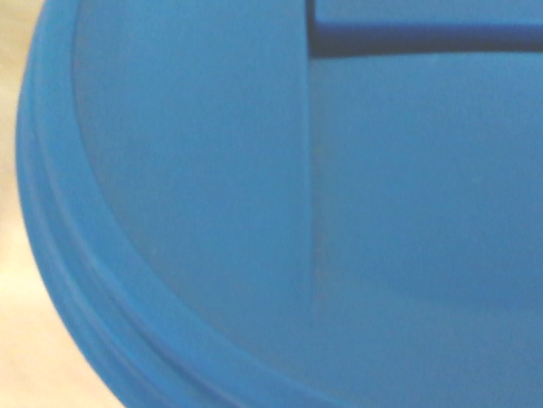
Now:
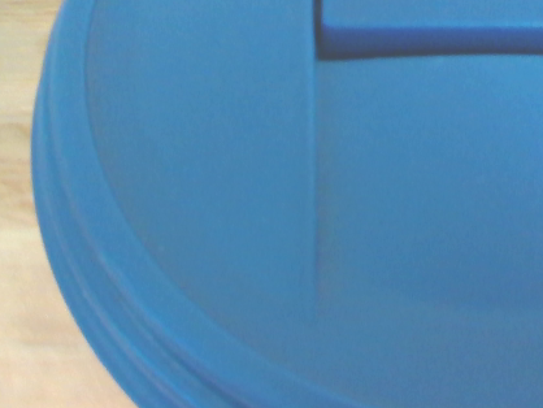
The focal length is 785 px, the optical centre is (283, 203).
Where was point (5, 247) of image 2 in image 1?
out of view
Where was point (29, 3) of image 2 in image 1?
out of view
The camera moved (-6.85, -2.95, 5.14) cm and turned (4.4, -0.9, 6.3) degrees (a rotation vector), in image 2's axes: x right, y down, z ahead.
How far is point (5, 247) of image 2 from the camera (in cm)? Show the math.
In image 1: out of view, so can't triangulate
Depth by eye ≈ 37.3 cm
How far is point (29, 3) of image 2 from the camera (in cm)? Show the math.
In image 1: out of view, so can't triangulate
Depth by eye ≈ 42.2 cm
